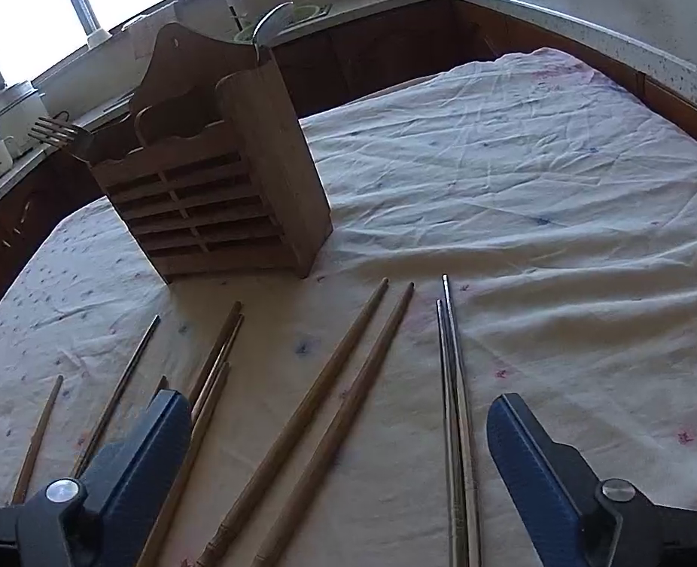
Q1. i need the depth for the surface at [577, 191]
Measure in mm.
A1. About 279 millimeters from the camera.

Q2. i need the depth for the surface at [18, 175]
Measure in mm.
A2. About 1201 millimeters from the camera.

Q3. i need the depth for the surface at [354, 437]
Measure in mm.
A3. About 200 millimeters from the camera.

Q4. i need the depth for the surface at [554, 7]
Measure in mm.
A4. About 515 millimeters from the camera.

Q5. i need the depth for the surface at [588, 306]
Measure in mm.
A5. About 207 millimeters from the camera.

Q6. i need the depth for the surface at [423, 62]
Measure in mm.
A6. About 1206 millimeters from the camera.

